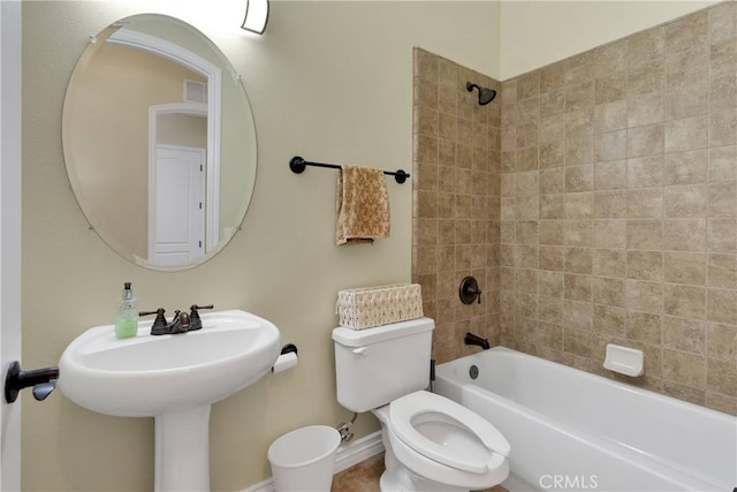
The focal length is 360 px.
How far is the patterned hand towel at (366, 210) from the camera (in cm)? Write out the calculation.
Opposite edges: (362, 166), (362, 240)
True span ≈ 34.8 cm
Apparent span = 240 - 166 = 74 px
Depth = focal length × true span / apparent span = 360 × 34.8 / 74 = 169.3 cm
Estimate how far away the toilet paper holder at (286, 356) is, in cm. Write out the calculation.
Opposite edges: (292, 343), (276, 373)
True span ≈ 14.0 cm
Apparent span = √((292 - 276)² + (373 - 343)²) = 34 px
Depth = focal length × true span / apparent span = 360 × 14.0 / 34 = 148.2 cm
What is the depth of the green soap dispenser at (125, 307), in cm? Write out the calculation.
Opposite edges: (130, 282), (125, 338)
True span ≈ 18.3 cm
Apparent span = √((130 - 125)² + (338 - 282)²) = 56 px
Depth = focal length × true span / apparent span = 360 × 18.3 / 56 = 117.6 cm
